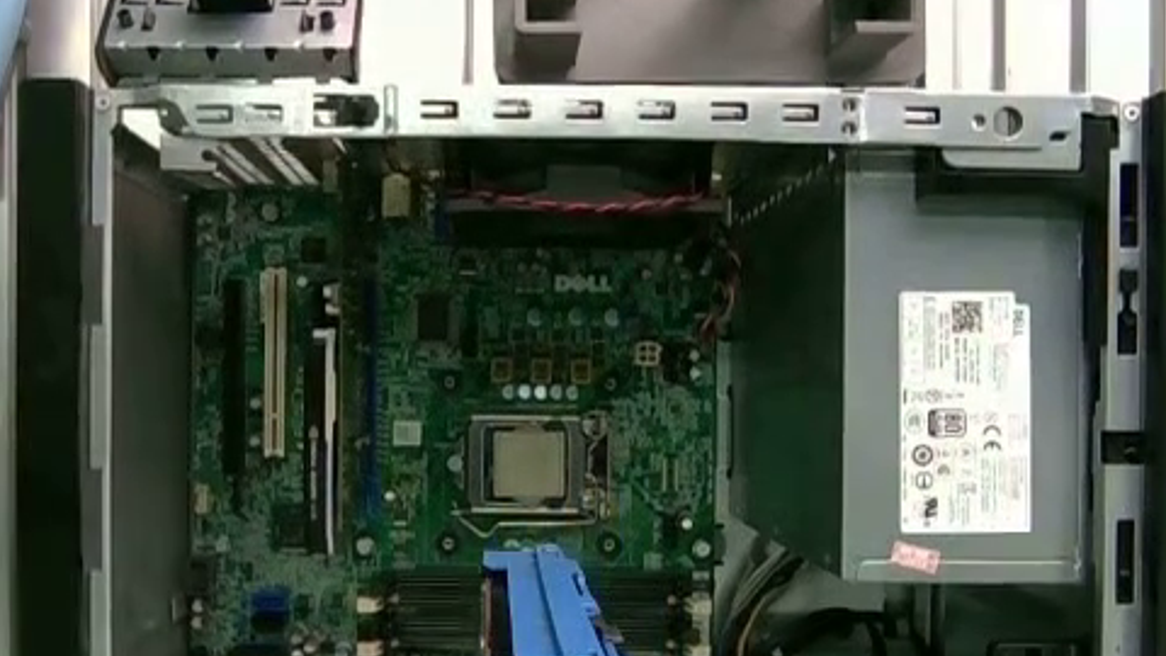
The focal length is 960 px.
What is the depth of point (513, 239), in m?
0.382
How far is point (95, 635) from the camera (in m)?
0.296
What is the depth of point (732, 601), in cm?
45.3
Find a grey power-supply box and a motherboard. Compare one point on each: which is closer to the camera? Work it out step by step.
Grey power-supply box: at (912, 399), depth ≈ 30.7 cm
Motherboard: at (426, 399), depth ≈ 44.5 cm
Compare the depths: 30.7 < 44.5
Closer: grey power-supply box
